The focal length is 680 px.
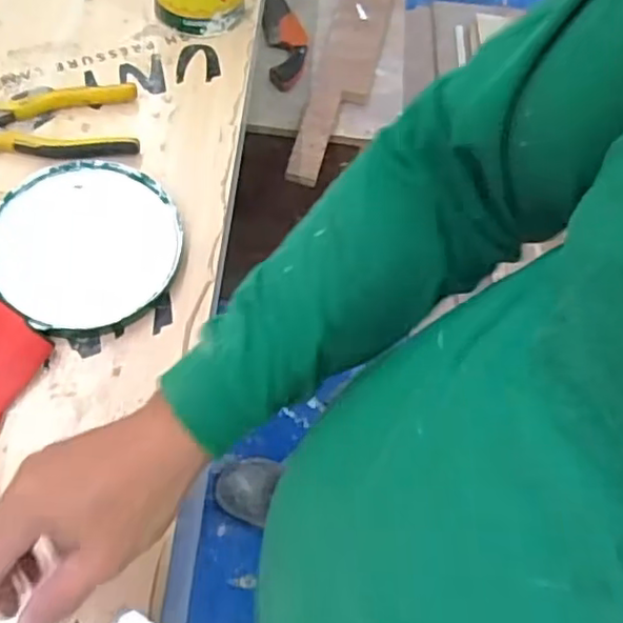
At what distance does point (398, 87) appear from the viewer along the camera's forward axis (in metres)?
1.078

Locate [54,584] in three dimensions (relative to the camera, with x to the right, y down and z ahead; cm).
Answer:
(-13.8, 14.2, 36.8)

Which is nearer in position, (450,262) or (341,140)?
(450,262)

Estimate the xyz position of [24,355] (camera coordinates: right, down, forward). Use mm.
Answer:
(-227, 32, 521)

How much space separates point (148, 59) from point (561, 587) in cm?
65.8

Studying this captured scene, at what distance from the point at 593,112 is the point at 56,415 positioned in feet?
1.408

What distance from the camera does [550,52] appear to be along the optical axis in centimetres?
29.7

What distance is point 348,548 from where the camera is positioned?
0.976ft

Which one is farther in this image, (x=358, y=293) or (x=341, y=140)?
(x=341, y=140)

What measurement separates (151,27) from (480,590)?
0.685 metres

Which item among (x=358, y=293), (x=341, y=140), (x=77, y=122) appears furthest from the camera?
(x=341, y=140)

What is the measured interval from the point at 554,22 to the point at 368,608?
0.259 metres

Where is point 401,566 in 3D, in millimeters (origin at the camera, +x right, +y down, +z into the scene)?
(32, 93, 272)

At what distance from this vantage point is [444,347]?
1.062 feet

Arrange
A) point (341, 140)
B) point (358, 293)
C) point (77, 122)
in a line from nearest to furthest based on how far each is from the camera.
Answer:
point (358, 293) < point (77, 122) < point (341, 140)

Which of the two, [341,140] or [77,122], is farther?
[341,140]

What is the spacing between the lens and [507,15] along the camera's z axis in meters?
2.126

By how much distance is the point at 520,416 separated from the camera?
0.869 feet

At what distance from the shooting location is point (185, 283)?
1.936 feet

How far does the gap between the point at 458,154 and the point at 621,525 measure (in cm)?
19.1

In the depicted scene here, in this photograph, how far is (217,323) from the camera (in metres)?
0.396

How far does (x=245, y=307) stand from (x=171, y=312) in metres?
0.215

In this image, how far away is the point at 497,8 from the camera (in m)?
2.123
